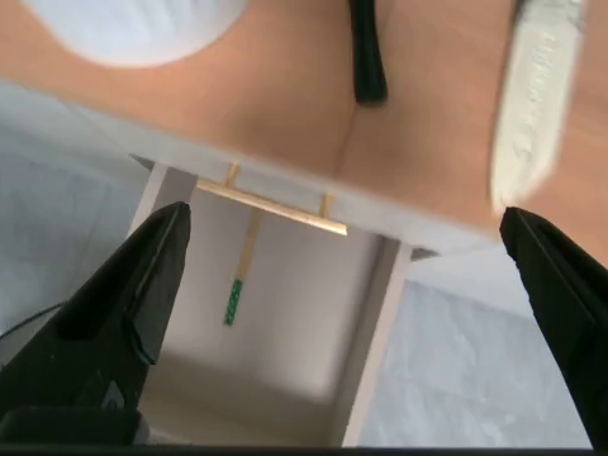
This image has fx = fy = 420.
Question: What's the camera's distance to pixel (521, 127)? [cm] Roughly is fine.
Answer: 28 cm

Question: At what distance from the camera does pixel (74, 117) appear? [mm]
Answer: 325 mm

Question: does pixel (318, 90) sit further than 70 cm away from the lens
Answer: no

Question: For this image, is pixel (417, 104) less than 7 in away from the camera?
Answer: no

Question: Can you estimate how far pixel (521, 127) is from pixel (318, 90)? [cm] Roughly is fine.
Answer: 14 cm

